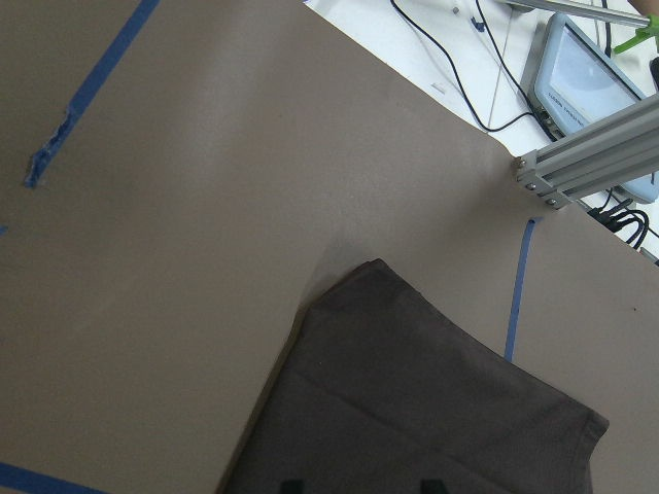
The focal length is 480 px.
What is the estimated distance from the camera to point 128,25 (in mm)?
339

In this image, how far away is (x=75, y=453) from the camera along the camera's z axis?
0.264 metres

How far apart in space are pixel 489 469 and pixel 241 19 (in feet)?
1.385

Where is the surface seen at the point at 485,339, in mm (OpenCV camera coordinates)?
(140, 81, 431)

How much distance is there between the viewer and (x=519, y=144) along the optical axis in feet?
2.272

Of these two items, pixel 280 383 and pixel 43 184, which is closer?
pixel 43 184

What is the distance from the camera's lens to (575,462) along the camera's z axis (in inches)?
17.58

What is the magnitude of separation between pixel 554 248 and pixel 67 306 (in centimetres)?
45.5

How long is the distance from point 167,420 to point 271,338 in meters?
0.084

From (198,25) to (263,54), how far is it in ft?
0.175

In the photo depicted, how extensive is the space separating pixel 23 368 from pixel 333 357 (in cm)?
19.3

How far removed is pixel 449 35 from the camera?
26.67 inches

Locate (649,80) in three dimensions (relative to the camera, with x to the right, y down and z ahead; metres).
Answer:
(0.635, -0.337, 0.948)

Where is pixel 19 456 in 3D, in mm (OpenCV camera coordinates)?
(-164, 109, 252)

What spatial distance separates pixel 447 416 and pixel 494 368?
0.069 metres

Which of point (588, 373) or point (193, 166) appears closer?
point (193, 166)

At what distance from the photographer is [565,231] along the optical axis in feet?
1.724

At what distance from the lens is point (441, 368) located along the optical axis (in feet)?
1.304

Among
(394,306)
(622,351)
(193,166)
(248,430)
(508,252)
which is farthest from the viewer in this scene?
(622,351)

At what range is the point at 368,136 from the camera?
1.385ft

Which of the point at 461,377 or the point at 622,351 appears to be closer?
the point at 461,377

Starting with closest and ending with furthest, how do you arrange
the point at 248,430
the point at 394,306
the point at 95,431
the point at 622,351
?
the point at 95,431 → the point at 248,430 → the point at 394,306 → the point at 622,351

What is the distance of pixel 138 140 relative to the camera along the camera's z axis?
32.3cm
